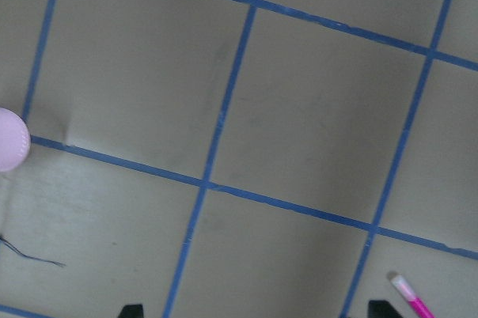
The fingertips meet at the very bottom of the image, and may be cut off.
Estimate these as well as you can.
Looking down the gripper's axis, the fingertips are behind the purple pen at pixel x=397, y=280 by 33 cm.
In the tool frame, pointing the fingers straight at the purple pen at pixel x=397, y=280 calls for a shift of 22 cm to the right and 12 cm down.
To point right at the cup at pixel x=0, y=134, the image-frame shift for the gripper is up.
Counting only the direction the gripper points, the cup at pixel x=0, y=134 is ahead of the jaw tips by 26 cm.
